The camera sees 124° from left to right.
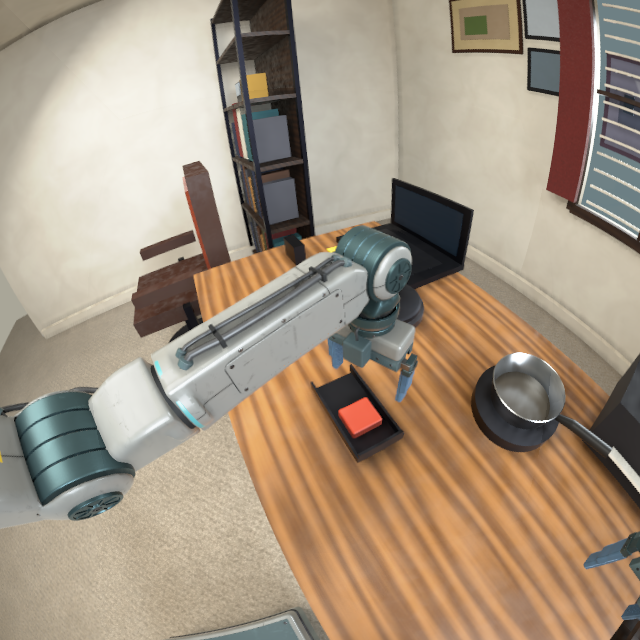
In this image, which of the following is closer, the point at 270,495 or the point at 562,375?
the point at 270,495

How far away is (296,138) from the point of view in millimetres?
1618

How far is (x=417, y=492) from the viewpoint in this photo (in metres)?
0.429

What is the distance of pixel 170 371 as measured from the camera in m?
0.207

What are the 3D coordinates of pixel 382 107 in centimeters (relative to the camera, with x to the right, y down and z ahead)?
(63.0, -214.2, 241.2)

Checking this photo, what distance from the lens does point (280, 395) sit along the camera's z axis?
0.612 metres

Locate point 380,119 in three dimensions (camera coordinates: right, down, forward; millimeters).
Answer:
(613, -2033, 2490)

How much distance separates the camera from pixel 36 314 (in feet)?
6.465

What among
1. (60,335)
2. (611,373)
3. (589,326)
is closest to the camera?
(611,373)

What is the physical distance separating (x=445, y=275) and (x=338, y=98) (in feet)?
7.628

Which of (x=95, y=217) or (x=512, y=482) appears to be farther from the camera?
(x=95, y=217)

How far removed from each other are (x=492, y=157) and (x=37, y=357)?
14.358 feet

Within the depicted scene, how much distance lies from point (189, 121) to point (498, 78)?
2.406 m

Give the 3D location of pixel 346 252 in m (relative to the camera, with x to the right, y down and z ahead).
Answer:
(0.028, -0.070, 0.303)

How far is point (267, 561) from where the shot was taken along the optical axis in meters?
0.897

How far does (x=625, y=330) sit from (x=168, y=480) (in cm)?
290.2

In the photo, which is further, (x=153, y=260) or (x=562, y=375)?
(x=153, y=260)

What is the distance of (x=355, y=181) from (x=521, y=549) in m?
3.103

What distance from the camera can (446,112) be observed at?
6.548 ft

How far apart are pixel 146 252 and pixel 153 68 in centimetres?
152.3

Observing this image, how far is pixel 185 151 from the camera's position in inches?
77.42

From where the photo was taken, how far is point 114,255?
2.153m

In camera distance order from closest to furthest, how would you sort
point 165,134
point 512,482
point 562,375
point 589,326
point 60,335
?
point 512,482 → point 562,375 → point 589,326 → point 165,134 → point 60,335
